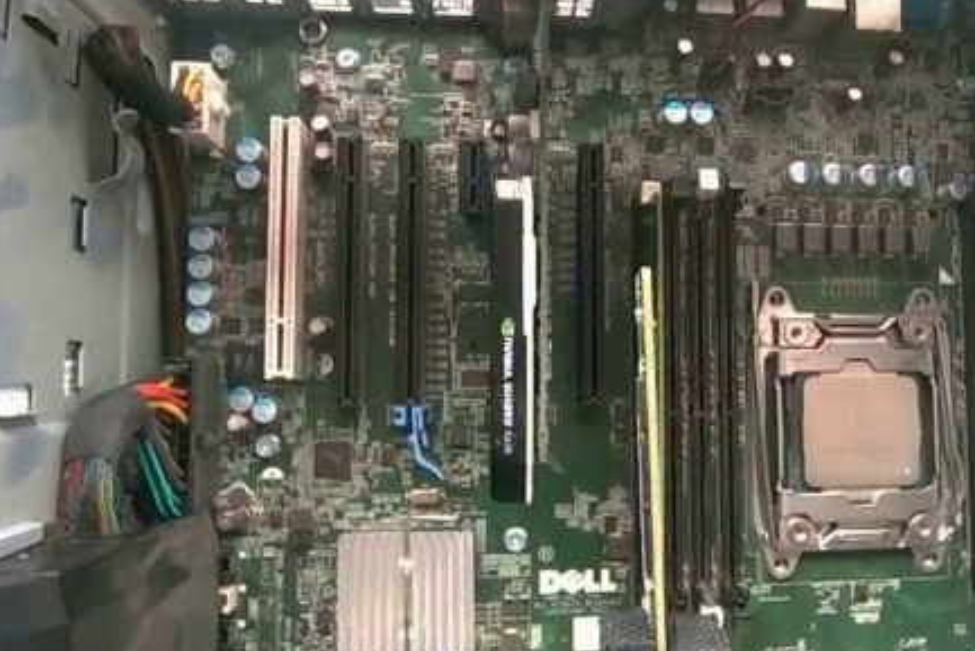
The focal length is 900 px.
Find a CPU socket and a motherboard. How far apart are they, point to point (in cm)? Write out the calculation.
CPU socket: at (854, 433), depth ≈ 31.5 cm
Motherboard: at (442, 226), depth ≈ 30.9 cm
Difference across the image ≈ 16.1 cm
Depth difference = 31.5 - 30.9 = 0.6 cm
Distance = √(difference across the image² + depth difference²) = √(16.1² + 0.6²) = 16.1 cm
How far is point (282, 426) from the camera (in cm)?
29.7
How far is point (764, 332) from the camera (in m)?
0.320
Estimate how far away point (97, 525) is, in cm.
22.0
